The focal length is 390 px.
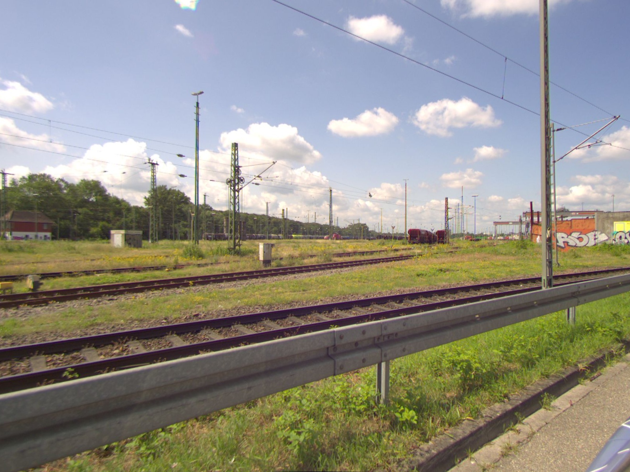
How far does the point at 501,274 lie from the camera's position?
1633 centimetres

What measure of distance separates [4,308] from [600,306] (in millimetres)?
12890

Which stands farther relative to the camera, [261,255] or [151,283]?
[261,255]

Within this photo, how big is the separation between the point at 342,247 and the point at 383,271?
2993 centimetres

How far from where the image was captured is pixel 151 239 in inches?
2271

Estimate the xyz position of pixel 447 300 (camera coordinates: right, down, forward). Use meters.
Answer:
(3.72, 1.74, 10.96)

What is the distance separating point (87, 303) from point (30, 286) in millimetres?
3823

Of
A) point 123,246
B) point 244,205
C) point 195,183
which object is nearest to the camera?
point 195,183

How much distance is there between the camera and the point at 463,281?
1431 centimetres

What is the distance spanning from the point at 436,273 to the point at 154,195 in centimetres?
5172

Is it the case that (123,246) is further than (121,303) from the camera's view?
Yes

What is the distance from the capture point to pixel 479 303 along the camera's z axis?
9.82 m

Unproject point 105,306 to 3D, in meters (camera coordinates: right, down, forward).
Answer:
(-5.07, 1.64, 9.56)

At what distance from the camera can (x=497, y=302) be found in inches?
391

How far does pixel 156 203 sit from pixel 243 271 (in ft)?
151

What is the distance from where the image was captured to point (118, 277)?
15639 millimetres

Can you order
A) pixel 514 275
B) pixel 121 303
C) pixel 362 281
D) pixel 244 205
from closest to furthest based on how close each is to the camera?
pixel 121 303, pixel 362 281, pixel 514 275, pixel 244 205

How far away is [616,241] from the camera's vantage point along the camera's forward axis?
36.6 metres

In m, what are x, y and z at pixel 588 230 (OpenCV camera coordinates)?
(27.35, -0.50, 38.80)

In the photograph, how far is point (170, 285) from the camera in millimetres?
13285

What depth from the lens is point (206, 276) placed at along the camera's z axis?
1640cm

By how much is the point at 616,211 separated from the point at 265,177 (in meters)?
33.2

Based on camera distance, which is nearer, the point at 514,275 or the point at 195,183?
the point at 514,275
